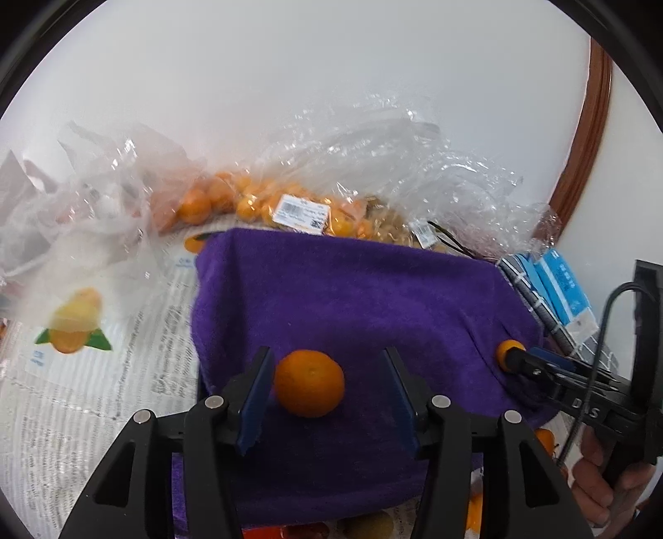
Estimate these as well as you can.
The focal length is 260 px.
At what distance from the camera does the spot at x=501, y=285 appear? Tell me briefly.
Roughly 27.2 centimeters.
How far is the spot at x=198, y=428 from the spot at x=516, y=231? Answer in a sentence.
My estimate is 59.6 centimeters.
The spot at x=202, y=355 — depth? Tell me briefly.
Approximately 11.8 centimeters.
